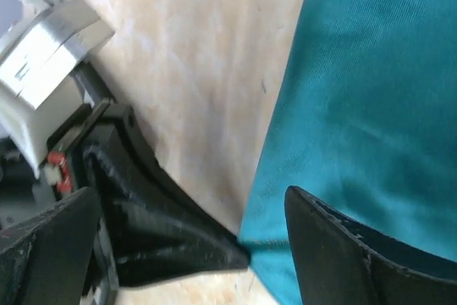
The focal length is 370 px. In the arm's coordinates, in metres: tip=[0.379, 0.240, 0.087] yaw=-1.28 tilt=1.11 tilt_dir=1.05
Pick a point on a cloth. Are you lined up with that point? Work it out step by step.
Cloth: pixel (413, 132)
Going straight down, the gripper lands at: (294, 172)
Gap right in the image ≈ 0.054 m
Gap up in the image ≈ 0.027 m
Image right, in the arm's axes = (cos(yaw), sin(yaw)) = (cos(-1.28), sin(-1.28)) = (0.287, -0.958)
Image up, in the arm's axes = (-sin(yaw), cos(yaw)) = (0.958, 0.287)
Move = gap right × image right + gap up × image up = 0.054 × (0.287, -0.958) + 0.027 × (0.958, 0.287) = (0.041, -0.044) m
New position = tip + move = (0.379, 0.240) + (0.041, -0.044) = (0.420, 0.196) m
Length of the move = √(0.041² + (-0.044)²) = 0.060 m
Lined up (within 0.02 m)? 0.060 ≥ 0.02, so no
